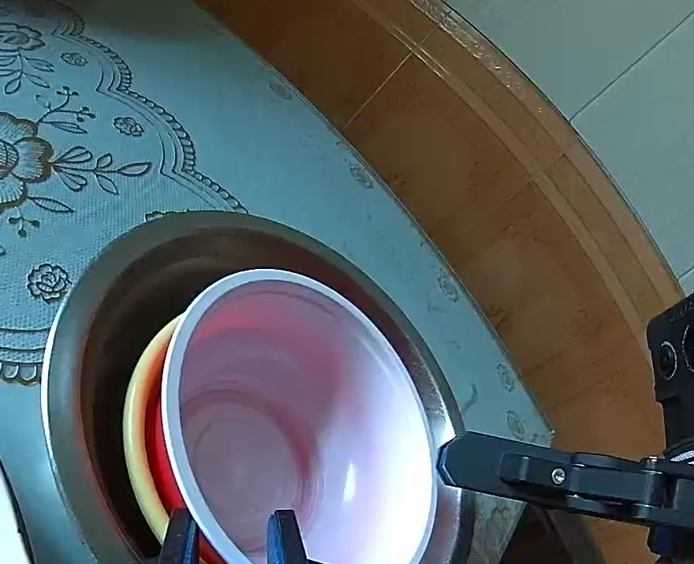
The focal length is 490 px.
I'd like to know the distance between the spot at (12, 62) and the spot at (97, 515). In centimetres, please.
32.1 centimeters
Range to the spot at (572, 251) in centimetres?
98.8 centimeters
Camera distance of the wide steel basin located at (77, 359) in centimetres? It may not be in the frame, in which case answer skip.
11.5 centimeters
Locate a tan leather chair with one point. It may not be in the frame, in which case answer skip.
skip
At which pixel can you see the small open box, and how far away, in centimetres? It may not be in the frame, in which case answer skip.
skip
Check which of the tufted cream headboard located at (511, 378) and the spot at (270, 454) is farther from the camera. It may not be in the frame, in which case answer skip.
skip
